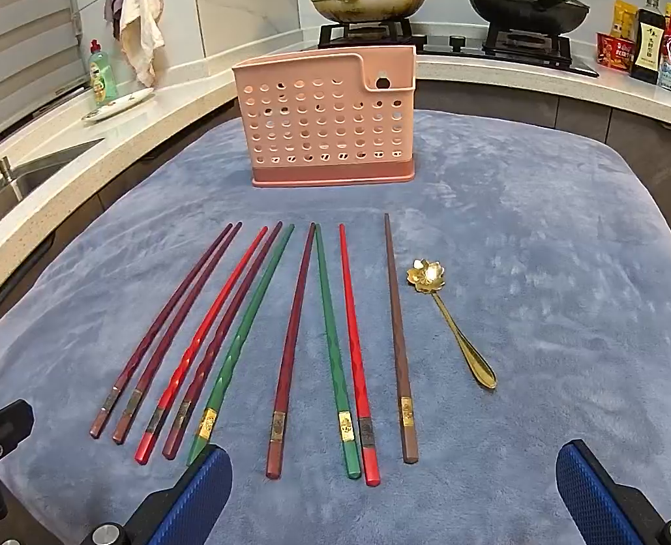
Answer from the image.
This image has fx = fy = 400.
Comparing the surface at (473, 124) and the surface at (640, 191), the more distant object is the surface at (473, 124).
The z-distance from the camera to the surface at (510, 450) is 7.4 in.
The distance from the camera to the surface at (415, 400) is 8.8 in.
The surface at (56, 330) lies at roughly 12.5 in from the camera.
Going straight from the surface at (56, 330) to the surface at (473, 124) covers 23.8 in.
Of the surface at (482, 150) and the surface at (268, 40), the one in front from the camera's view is the surface at (482, 150).
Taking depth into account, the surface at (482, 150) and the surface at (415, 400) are 15.0 in apart.
